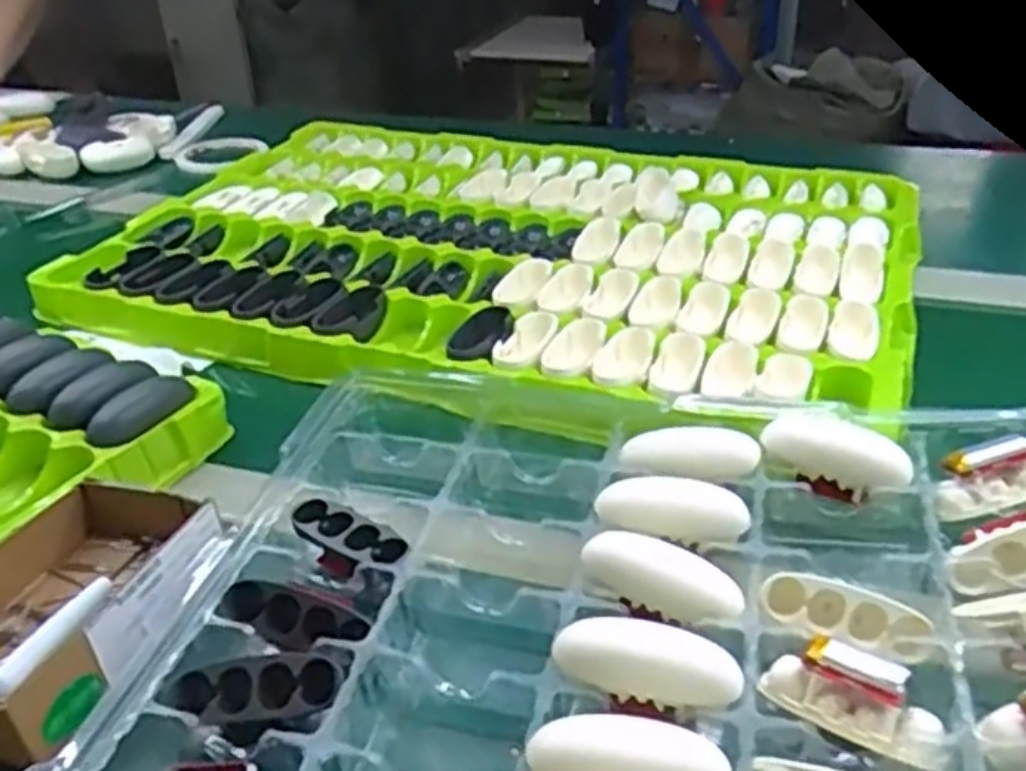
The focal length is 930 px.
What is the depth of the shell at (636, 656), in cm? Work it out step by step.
Edge pixels: (553, 640), (744, 682)
True span ≈ 7.1 cm
Span in pixels = √((744 − 553)² + (682 − 640)²) = 196 px
Distance = focal length × true span / span in pixels = 930 × 7.1 / 196 = 33.7 cm
